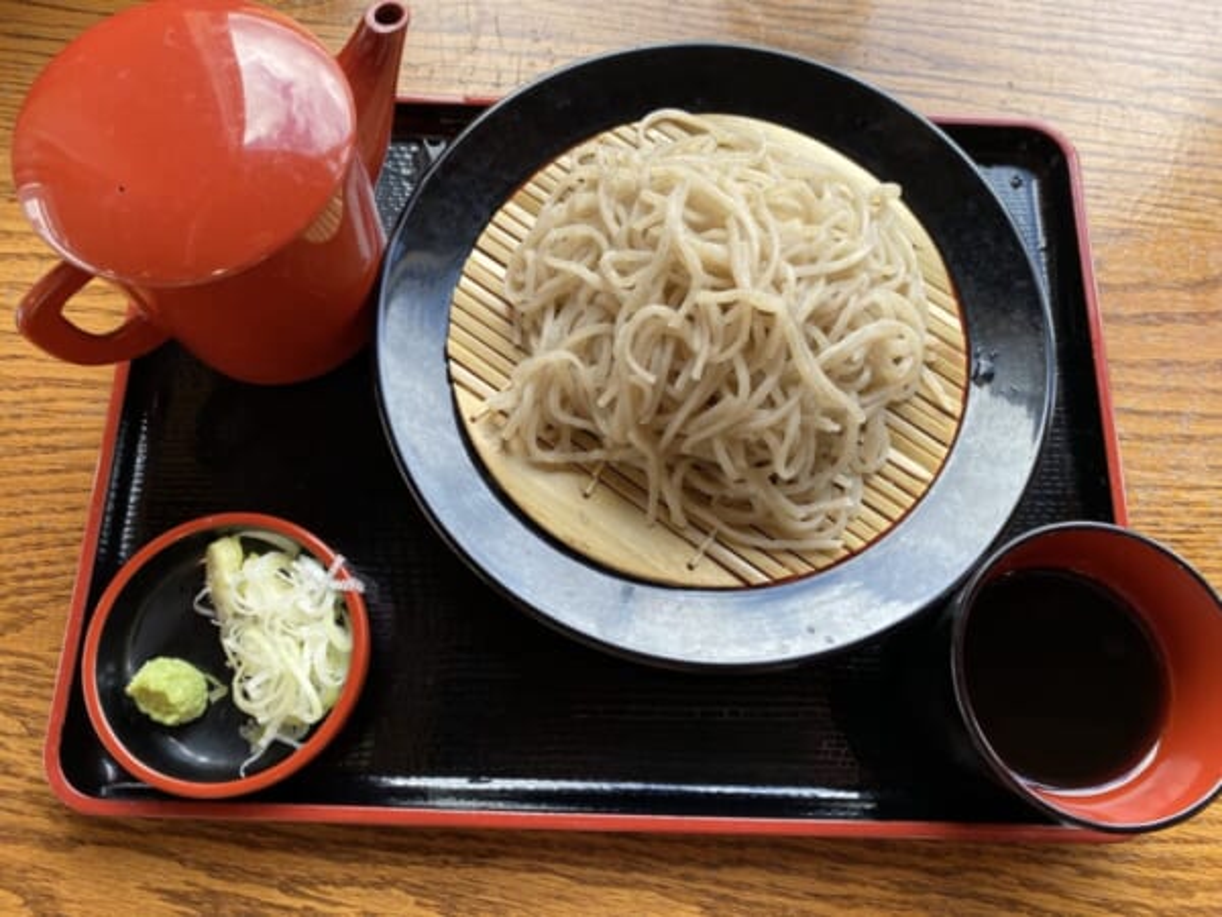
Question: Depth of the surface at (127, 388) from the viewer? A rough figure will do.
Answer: Maybe 568 millimeters.

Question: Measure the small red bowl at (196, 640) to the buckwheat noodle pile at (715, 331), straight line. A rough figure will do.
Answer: Estimated: 208 millimeters.

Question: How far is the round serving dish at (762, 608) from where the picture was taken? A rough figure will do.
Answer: 512 millimeters or so.

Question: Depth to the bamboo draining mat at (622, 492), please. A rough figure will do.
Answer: Around 532 millimeters.

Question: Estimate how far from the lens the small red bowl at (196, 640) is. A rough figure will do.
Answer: 525 millimeters or so.

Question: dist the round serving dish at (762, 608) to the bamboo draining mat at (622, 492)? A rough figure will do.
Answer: They're about 64 millimeters apart.

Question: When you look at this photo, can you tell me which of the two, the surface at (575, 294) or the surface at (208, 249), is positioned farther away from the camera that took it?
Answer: Probably the surface at (575, 294).

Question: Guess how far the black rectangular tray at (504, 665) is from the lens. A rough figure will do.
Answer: Roughly 537 millimeters from the viewpoint.

